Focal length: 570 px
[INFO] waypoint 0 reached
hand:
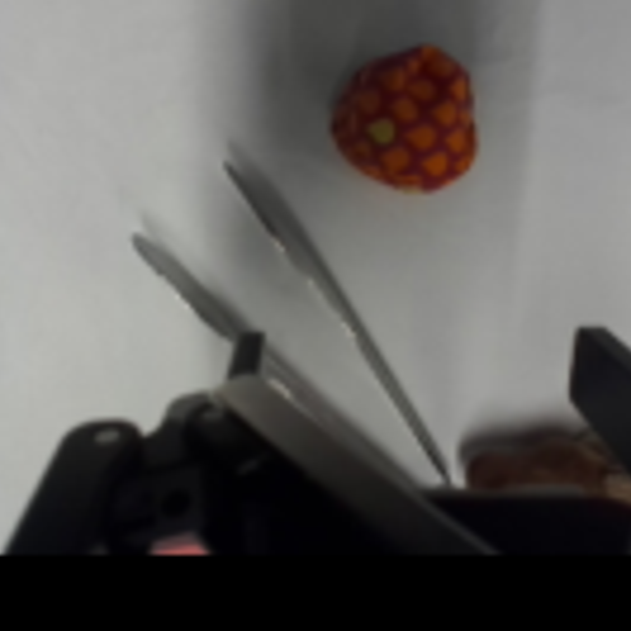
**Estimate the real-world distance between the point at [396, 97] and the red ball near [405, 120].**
1.1cm

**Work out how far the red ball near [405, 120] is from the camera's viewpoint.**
24.0cm

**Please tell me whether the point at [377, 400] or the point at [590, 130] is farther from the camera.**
The point at [377, 400]

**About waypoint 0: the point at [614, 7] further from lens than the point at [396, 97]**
Yes

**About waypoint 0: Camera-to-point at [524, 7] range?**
27.5cm

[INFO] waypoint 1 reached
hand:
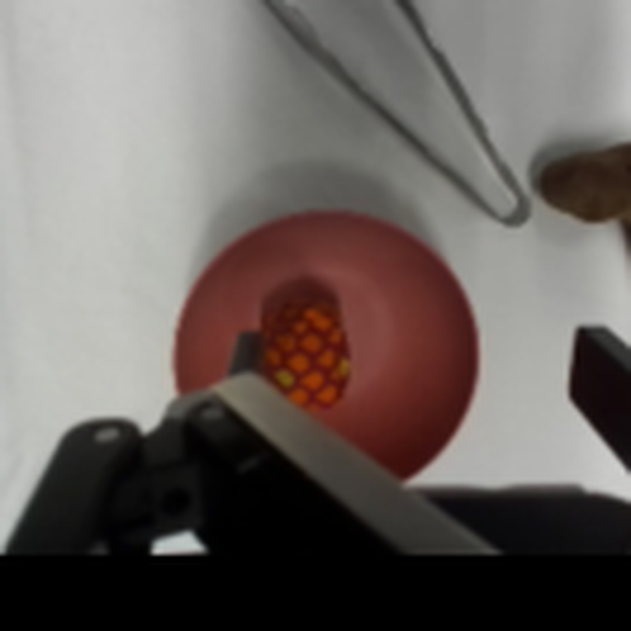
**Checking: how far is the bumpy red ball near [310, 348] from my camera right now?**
33.9cm

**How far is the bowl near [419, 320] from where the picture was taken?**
37.1cm

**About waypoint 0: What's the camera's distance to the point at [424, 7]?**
27.3cm

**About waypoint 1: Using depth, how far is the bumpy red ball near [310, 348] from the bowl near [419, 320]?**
7.8cm

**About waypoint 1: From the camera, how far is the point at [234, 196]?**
36.2cm

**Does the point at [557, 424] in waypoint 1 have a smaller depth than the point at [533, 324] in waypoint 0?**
No

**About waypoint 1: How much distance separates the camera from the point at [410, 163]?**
36.1cm

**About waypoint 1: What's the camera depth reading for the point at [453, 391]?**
35.4cm

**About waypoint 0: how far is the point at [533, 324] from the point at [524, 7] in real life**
16.9cm

